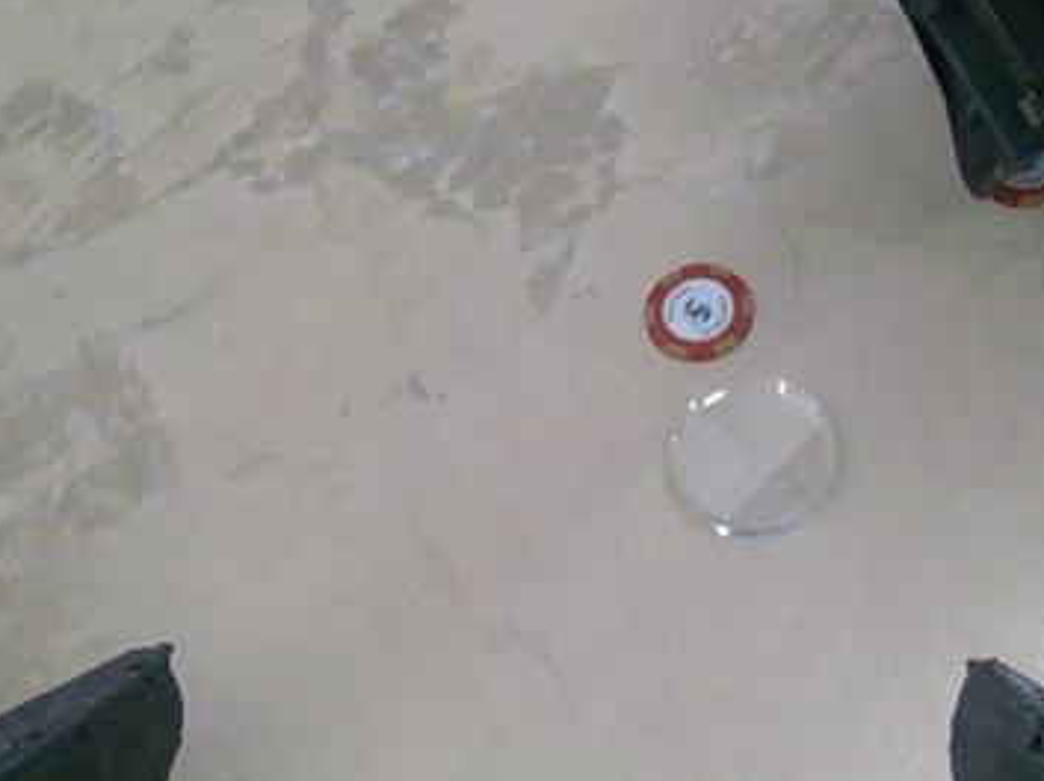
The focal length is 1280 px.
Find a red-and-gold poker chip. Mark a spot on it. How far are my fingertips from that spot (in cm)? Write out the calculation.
Where the fingertips would meet: at (566, 685), depth: about 14.8 cm
Red-and-gold poker chip: at (696, 315), depth: about 46.8 cm
Forward = object depth - fingertip depth = 46.8 - 14.8 = 32.0 cm
Right of the fingertips: about 3.0 cm
Down from the fingertips: about -8.3 cm
Total distance = sqrt(forward^2 + right^2 + down^2) = sqrt(32.0^2 + 3.0^2 + (-8.3)^2) = 33.2 cm
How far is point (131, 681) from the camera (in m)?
0.132
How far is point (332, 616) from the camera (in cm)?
44.4
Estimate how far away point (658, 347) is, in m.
0.467
